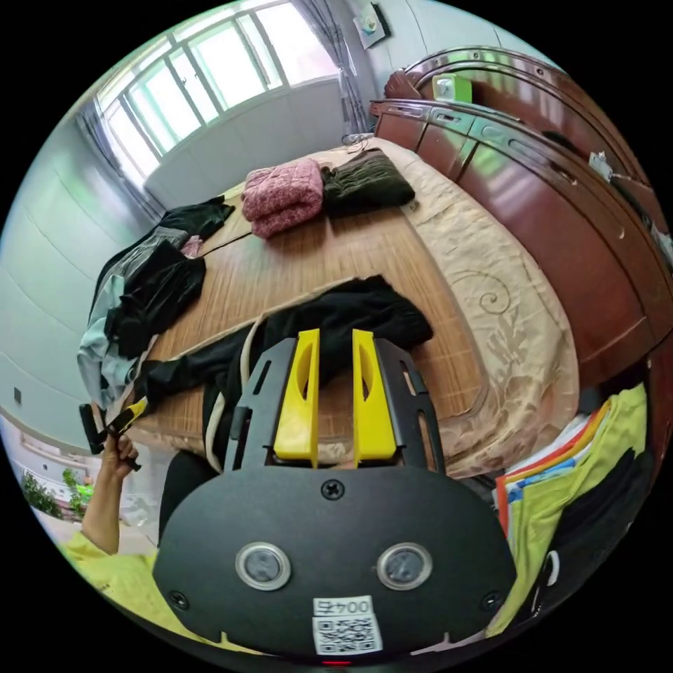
What's nearer the camera in this picture, the point at (x=219, y=235) or the point at (x=388, y=217)? -> The point at (x=388, y=217).
What's the camera depth reading for the point at (x=259, y=276) in m? -> Approx. 0.610 meters.
How far does the point at (x=465, y=341) lie from the point of view of this shot in m? -> Approx. 0.355 meters.
If you measured straight from the point at (x=219, y=235) to the point at (x=376, y=226) with a ruler, what would you get in m? -> Approx. 0.822 meters.
Work out whether the point at (x=491, y=371) or the point at (x=284, y=253) is the more distant one. -> The point at (x=284, y=253).
